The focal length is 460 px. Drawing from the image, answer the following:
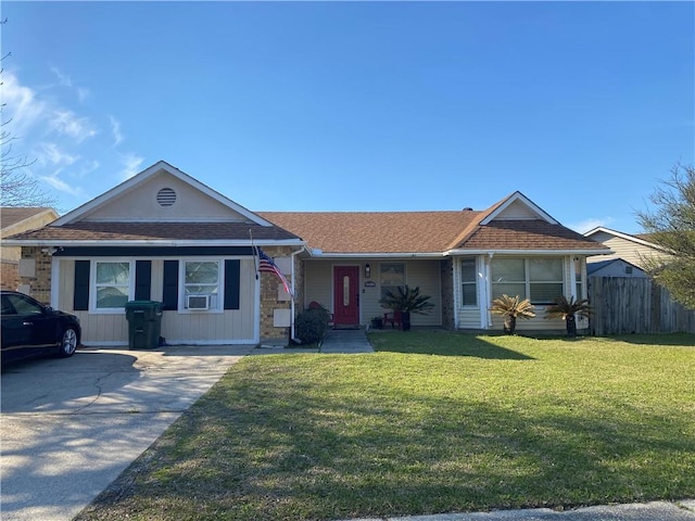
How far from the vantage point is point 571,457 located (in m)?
4.18

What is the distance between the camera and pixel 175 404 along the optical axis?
20.4ft

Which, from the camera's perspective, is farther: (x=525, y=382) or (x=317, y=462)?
(x=525, y=382)

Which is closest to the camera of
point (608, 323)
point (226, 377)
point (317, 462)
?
point (317, 462)

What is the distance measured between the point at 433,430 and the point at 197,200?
33.1ft

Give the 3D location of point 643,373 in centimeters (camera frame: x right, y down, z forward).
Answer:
(530, 203, 819)

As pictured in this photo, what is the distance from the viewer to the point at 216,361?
9.46m

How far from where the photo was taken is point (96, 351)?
428 inches

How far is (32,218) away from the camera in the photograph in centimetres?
2092

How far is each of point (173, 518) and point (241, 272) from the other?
8.98 m

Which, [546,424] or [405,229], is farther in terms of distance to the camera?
[405,229]

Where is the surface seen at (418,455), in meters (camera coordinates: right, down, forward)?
(0.66, 1.80, 4.23)

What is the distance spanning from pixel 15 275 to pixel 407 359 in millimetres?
17083

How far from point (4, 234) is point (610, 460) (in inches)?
866

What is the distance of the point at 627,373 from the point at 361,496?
6.78 metres

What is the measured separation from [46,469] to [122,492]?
1087 mm

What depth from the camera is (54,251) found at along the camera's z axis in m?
11.8

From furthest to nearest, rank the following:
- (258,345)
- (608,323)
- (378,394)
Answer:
(608,323) > (258,345) > (378,394)

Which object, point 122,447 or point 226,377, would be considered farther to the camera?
point 226,377

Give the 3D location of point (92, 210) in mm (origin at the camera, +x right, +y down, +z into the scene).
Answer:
(-7084, -1405, 12711)

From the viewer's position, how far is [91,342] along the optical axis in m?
11.8

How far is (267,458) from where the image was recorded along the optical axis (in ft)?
13.8

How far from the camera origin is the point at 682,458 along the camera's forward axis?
4168 mm
